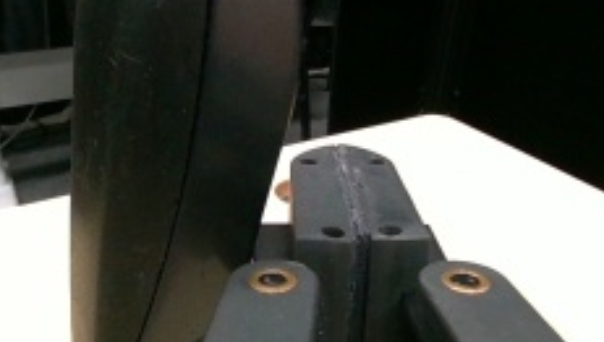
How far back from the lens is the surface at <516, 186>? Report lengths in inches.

21.0

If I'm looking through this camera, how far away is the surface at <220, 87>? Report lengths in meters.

0.082

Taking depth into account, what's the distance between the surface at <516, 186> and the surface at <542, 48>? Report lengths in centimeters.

79.4

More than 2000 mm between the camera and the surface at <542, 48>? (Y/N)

N.

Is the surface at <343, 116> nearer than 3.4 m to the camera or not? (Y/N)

Y.

